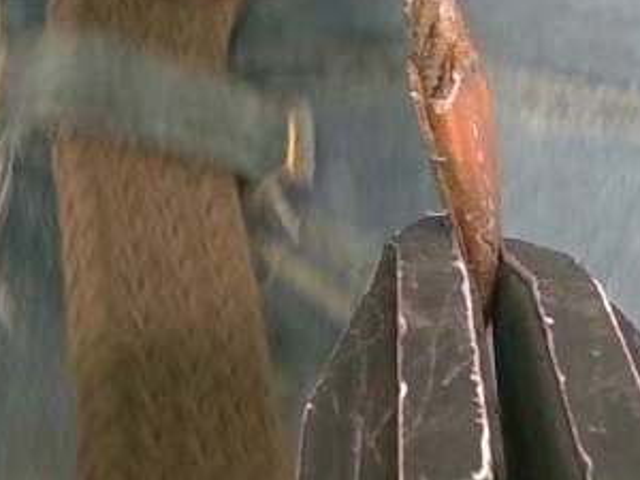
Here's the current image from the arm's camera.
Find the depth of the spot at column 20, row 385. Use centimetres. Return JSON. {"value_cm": 12.4}
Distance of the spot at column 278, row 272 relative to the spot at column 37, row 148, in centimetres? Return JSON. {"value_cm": 4.1}
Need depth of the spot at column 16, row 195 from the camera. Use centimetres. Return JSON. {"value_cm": 12.8}
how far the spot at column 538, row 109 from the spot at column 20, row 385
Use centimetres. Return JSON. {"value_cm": 11.2}
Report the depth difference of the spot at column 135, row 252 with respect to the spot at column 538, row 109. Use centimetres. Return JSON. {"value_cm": -4.9}
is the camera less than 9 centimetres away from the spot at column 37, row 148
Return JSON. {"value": false}
